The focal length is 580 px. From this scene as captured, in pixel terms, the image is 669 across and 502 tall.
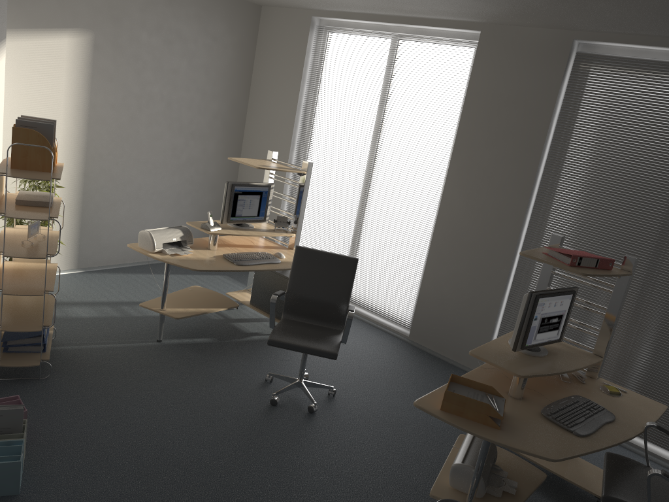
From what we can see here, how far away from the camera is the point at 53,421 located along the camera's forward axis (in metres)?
3.49

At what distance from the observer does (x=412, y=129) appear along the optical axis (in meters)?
5.55

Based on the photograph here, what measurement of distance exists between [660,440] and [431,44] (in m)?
3.83

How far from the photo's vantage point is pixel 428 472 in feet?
12.2

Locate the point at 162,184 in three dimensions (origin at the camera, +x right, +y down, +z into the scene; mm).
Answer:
(-1881, -732, 6331)

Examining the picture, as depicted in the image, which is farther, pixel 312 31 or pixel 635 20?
pixel 312 31

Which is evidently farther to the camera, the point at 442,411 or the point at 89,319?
the point at 89,319

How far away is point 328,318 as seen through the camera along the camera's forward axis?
14.3 feet

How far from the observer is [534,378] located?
3.60 m

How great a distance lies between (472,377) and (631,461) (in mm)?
954

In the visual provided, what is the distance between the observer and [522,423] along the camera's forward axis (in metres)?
3.03

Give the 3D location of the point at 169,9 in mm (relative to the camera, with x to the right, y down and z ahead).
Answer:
(-1643, -2405, 5772)

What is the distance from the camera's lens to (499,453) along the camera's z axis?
3551mm

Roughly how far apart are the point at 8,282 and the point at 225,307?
1.70 m

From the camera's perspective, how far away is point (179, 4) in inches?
230

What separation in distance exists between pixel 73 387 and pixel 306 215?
330cm

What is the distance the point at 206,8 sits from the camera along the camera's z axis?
6.08m

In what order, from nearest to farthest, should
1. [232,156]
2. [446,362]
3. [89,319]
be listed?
[89,319]
[446,362]
[232,156]

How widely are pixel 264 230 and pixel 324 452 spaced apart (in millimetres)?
2238

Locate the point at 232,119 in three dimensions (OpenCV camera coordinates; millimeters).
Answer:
(-1191, -1535, 6790)

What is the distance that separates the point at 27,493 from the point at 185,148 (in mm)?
4231

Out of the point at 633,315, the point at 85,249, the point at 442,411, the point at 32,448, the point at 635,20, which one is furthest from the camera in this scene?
the point at 85,249

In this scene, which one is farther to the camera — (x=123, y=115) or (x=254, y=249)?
(x=123, y=115)
